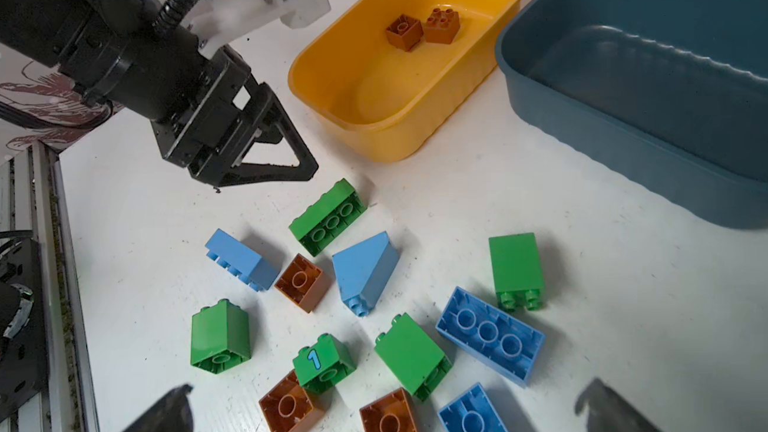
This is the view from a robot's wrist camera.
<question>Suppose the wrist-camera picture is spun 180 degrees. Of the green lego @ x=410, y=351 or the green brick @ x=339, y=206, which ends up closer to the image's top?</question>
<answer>The green lego.</answer>
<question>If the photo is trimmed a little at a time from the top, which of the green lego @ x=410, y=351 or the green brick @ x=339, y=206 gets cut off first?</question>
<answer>The green brick.</answer>
